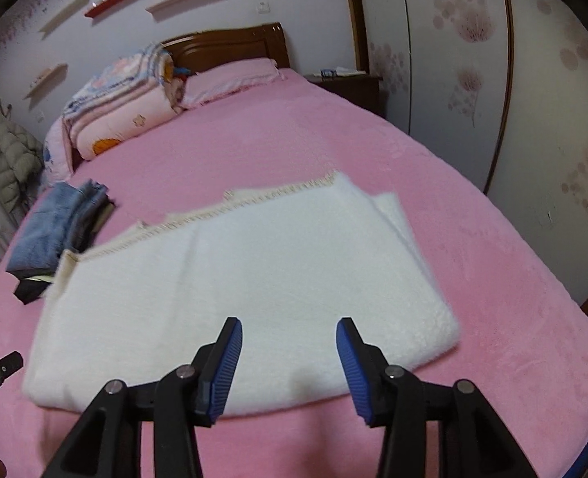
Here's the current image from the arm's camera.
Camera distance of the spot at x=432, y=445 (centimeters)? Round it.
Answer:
It's about 11cm away.
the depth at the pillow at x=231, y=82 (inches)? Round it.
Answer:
Its depth is about 45in.
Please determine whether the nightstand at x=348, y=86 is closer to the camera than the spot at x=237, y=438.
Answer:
nope
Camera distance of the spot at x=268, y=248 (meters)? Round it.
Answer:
Maybe 0.28m.
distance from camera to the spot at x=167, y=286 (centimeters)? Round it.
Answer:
Estimated at 26cm.
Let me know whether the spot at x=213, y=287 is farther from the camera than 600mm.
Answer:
nope
